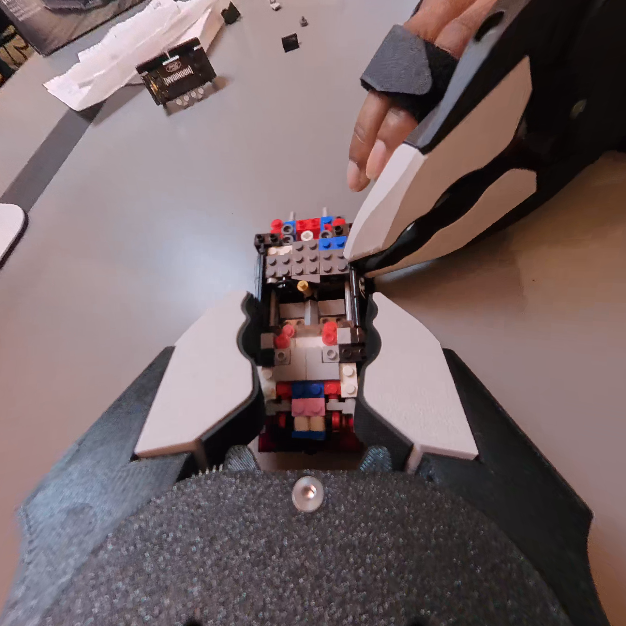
the surface at (288,6) vs the surface at (439,271) depth delta:
6 inches.
spatial distance the surface at (601,517) to the surface at (391,13):
16 inches.
the surface at (472,183) camera depth:
5 inches.
range the surface at (288,6) to the surface at (425,385):
17 inches.
deeper object, the surface at (391,13) vs the surface at (440,54):
The surface at (391,13).
camera depth of the surface at (425,385):
3 inches.
the surface at (601,517) range from camera:
4 inches.
line length the surface at (440,54) to the surface at (472,183):
2 inches.
